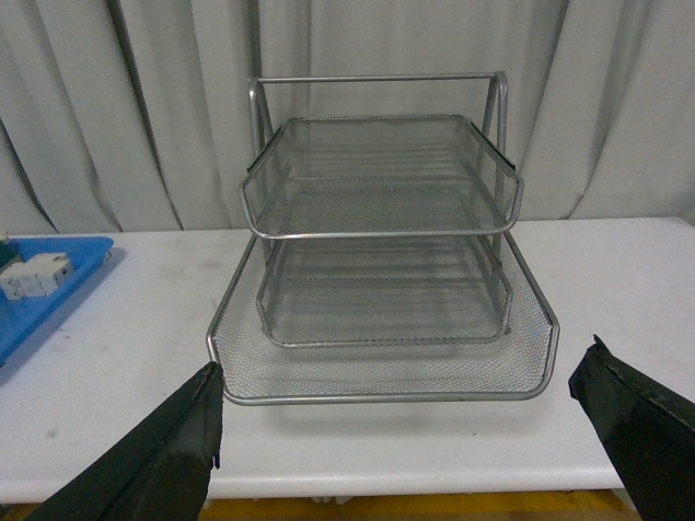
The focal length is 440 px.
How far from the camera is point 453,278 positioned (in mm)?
599

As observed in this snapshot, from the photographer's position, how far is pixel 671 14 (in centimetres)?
55.2

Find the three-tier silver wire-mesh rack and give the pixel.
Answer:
[381, 233]

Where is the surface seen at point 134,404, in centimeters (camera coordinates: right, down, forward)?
(-21.4, 14.4, 43.2)

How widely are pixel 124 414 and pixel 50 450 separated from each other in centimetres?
6.3

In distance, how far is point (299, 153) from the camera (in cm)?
66.4

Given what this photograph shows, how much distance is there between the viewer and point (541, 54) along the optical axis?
589 millimetres

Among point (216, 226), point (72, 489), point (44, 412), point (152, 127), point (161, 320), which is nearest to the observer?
point (72, 489)

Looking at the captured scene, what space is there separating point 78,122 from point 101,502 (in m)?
0.73

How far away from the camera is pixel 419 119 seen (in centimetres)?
63.1

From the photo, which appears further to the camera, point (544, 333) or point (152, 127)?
point (152, 127)

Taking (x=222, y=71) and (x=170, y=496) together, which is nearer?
(x=170, y=496)

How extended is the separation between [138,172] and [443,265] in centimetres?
49.2

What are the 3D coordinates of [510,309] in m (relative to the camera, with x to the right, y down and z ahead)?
(0.150, 0.045, 0.399)

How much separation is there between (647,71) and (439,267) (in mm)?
387

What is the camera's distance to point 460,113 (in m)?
0.63

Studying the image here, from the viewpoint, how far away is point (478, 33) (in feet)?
1.88

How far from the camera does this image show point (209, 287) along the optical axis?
0.60 metres
